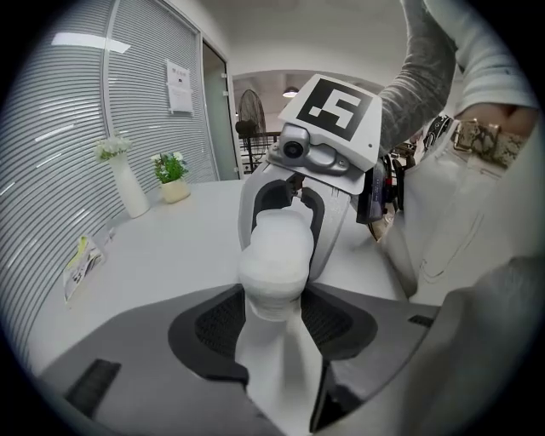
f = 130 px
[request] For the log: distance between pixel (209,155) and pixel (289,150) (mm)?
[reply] about 1695 millimeters
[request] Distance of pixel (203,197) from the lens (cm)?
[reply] about 42.7 centimeters
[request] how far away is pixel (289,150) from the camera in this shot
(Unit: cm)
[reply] about 11.8 centimeters
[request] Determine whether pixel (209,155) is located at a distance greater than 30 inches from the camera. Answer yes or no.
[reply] yes
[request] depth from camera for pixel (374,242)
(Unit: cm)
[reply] about 21.6 centimeters
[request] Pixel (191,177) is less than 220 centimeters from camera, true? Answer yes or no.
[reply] yes
